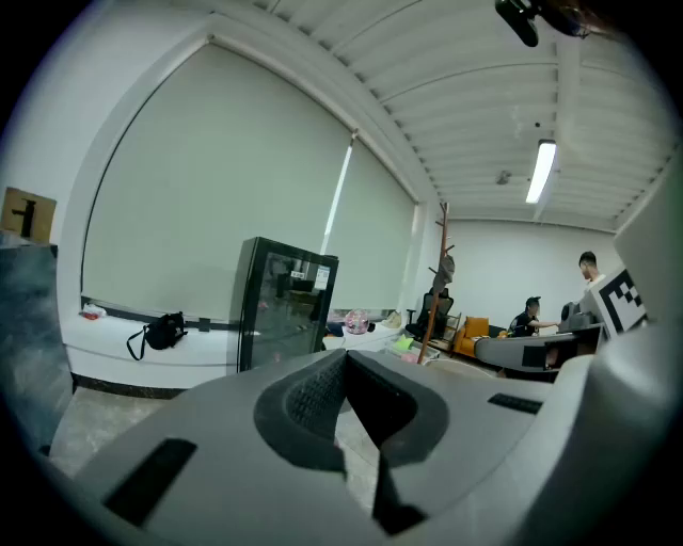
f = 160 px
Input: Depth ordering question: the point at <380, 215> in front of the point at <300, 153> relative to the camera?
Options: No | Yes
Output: No
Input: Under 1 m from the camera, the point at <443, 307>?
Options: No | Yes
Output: No
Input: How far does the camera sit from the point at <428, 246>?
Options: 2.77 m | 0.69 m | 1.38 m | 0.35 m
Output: 2.77 m
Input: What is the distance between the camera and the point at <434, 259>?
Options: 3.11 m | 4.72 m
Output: 3.11 m
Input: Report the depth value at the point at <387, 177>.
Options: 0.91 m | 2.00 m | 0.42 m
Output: 2.00 m
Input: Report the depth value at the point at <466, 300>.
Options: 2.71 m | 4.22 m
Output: 2.71 m
